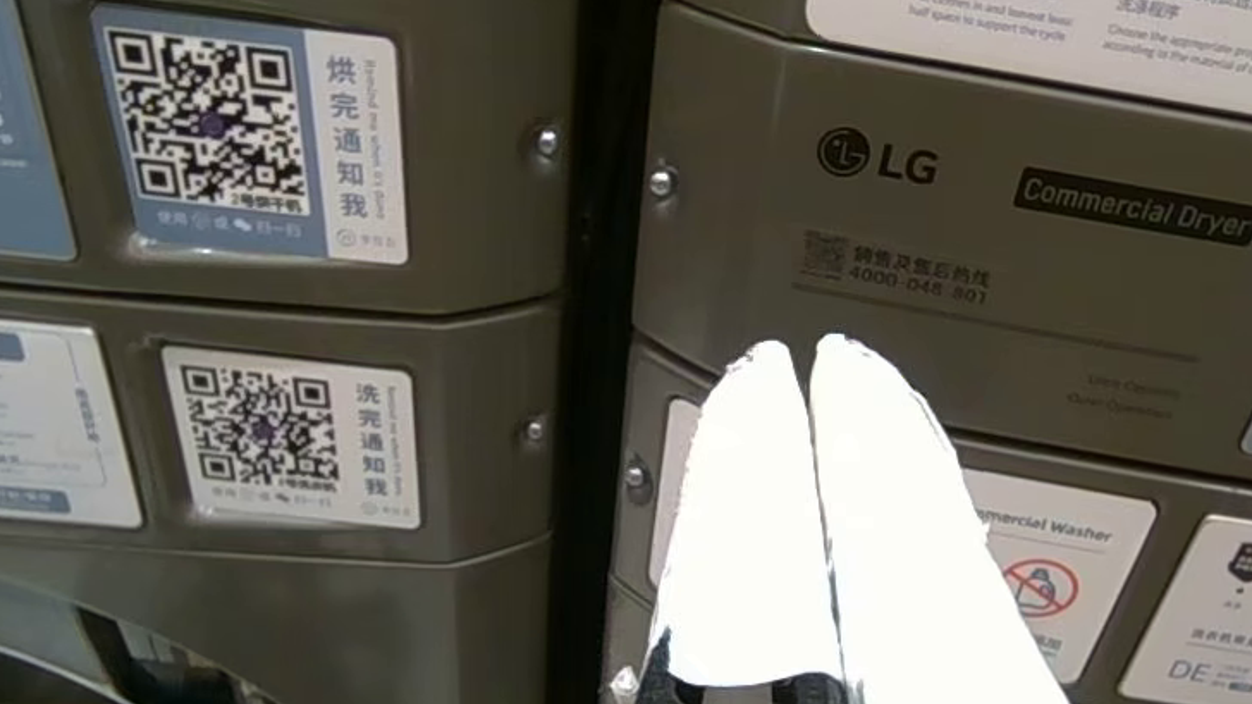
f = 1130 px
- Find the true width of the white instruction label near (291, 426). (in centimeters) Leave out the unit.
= 9.8
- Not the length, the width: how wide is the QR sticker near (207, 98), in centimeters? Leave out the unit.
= 6.2
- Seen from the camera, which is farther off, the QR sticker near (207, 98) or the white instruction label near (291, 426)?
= white instruction label
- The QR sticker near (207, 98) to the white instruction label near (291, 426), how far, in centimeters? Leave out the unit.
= 14.0
